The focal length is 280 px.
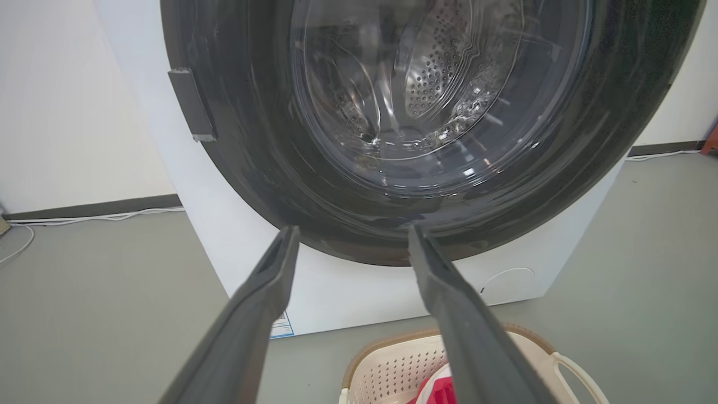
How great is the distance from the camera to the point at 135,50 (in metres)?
0.23

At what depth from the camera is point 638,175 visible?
1017 millimetres

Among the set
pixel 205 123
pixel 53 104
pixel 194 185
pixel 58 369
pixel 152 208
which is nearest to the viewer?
pixel 205 123

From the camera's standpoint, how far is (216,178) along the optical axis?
0.31 meters

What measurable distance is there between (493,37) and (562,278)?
60.6 cm

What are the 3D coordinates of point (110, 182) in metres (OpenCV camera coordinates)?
(-0.862, -0.103, 0.932)

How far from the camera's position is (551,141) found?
1.112 ft

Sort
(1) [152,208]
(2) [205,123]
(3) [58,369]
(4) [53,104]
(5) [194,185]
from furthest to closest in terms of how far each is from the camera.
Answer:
(1) [152,208]
(4) [53,104]
(3) [58,369]
(5) [194,185]
(2) [205,123]

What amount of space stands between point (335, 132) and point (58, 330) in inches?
31.14

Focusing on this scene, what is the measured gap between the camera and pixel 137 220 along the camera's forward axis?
2.958ft

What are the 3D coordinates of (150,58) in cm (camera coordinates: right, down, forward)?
(-18.1, -13.4, 23.3)

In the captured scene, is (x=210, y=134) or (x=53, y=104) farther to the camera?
(x=53, y=104)

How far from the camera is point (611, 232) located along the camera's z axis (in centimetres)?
77.6

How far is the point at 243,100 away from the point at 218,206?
14.1 centimetres

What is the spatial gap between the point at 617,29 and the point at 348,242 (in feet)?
1.21

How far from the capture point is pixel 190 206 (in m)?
0.33

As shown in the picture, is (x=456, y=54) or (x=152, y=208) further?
(x=152, y=208)

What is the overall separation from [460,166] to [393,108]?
4.62 inches

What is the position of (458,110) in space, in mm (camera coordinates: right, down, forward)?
(124, -127, 342)

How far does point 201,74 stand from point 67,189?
1.11 metres

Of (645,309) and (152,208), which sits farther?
(152,208)

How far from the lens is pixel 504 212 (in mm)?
367

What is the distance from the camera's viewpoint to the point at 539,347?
37.6cm
